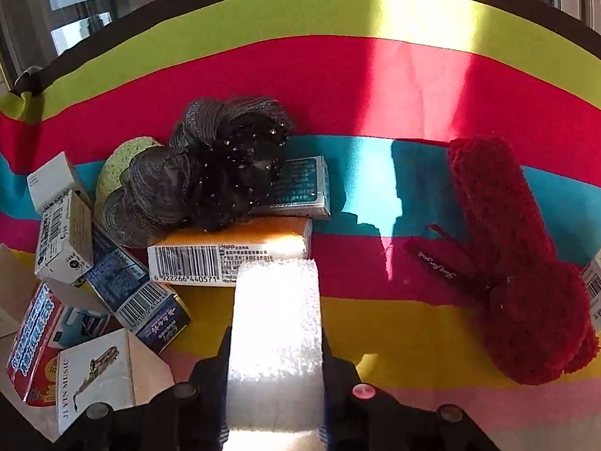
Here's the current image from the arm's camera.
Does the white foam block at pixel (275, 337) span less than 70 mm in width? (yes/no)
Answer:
Yes.
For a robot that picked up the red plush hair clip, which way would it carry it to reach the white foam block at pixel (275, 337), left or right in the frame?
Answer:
left
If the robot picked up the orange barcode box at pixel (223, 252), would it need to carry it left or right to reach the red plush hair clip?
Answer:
right
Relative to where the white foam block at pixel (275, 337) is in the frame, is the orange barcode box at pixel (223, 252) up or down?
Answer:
up
